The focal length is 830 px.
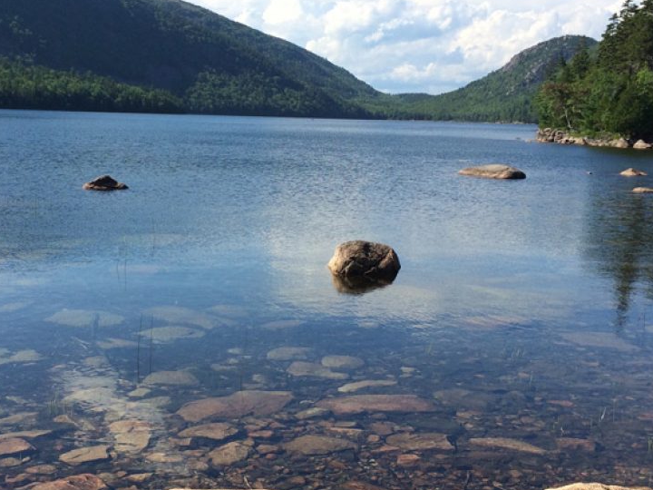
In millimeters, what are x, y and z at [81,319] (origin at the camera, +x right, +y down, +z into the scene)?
(-4922, 1498, 16252)

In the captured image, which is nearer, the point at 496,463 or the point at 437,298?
the point at 496,463

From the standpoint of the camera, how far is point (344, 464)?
1015cm

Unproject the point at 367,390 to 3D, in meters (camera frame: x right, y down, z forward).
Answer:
(0.63, 2.28, 13.04)

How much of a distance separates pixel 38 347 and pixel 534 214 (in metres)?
32.0

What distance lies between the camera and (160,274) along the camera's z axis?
70.4 feet

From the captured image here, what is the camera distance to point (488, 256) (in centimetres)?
2825

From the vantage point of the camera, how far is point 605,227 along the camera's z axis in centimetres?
3799

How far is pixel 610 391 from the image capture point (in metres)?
13.8

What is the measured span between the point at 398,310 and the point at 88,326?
695cm

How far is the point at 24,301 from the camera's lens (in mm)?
17562

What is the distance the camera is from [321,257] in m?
26.1

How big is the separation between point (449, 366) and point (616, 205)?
3562 cm

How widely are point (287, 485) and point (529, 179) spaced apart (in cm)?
5941

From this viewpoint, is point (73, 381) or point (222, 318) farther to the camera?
point (222, 318)

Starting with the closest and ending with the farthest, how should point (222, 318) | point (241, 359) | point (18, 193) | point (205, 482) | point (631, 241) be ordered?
point (205, 482), point (241, 359), point (222, 318), point (631, 241), point (18, 193)

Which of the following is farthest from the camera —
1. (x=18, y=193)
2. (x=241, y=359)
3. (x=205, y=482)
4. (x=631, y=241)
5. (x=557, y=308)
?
(x=18, y=193)

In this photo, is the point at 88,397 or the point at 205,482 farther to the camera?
the point at 88,397

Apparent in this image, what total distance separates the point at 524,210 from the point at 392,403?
32.7 metres

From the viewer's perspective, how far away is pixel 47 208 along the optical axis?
3507 cm

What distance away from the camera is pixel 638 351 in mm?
16587

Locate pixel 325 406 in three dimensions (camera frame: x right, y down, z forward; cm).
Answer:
(-3, 237, 1213)

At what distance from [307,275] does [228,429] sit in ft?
38.7
